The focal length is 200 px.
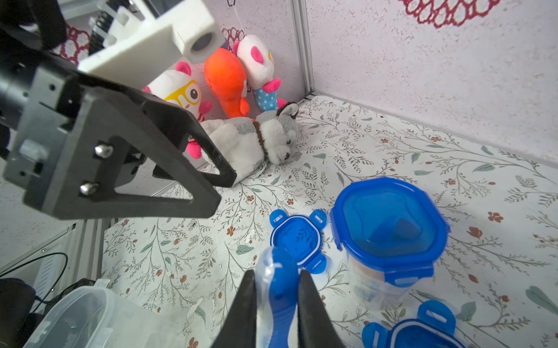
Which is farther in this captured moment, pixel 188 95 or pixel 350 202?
pixel 188 95

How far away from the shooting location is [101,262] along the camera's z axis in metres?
0.41

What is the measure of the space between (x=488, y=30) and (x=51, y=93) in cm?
54.6

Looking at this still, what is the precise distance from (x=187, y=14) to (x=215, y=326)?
13.27 inches

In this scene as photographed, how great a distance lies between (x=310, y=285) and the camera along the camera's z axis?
83 mm

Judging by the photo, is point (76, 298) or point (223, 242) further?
point (223, 242)

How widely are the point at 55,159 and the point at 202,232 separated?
32.8cm

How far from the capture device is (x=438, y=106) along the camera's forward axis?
442 mm

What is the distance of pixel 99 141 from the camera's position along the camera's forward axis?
0.326ft

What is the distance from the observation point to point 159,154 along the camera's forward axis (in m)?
0.11

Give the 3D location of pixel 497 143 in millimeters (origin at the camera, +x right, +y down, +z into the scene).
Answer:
(423, -56, 384)

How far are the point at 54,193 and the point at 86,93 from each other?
0.05m

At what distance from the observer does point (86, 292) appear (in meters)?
0.21

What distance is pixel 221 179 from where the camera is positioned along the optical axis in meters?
0.20

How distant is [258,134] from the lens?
1.449 ft

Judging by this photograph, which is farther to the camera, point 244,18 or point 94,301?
point 244,18

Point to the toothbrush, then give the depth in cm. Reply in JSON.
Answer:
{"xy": [279, 272], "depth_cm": 8.5}

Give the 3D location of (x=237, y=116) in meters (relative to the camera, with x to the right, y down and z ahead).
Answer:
(-0.117, -0.151, 0.548)
